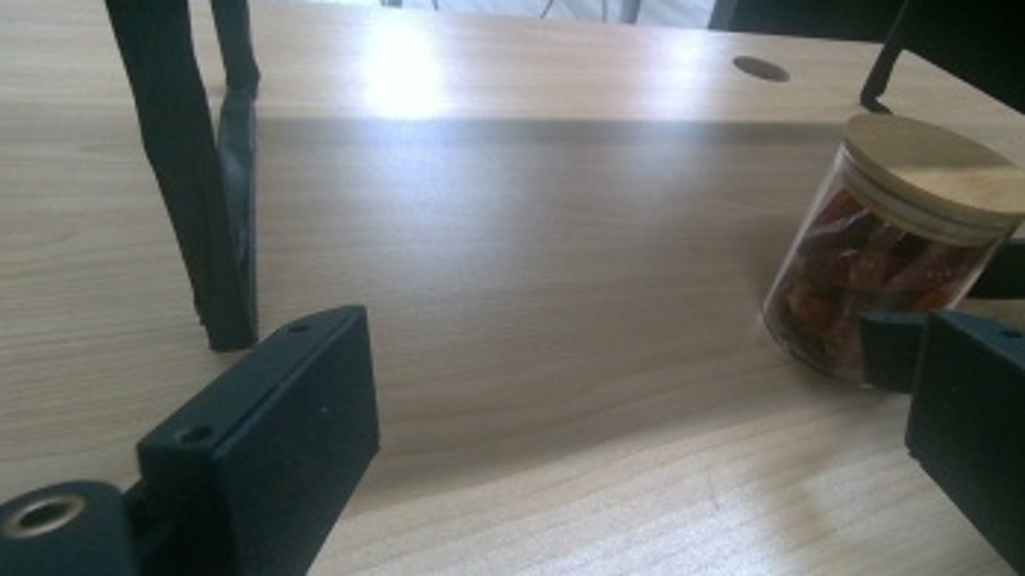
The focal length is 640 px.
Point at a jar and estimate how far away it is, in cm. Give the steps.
Position in the image: (894, 257)
Opposite edges: (806, 215), (966, 288)
Size in pixels = √((966 - 806)² + (288 - 215)²) = 176 px
Actual size ≈ 4.6 cm
Distance from the camera = focal length × actual size / size in pixels = 640 × 4.6 / 176 = 16.7 cm
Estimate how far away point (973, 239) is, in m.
0.156
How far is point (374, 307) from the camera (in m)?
0.178
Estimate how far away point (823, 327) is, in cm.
18.5
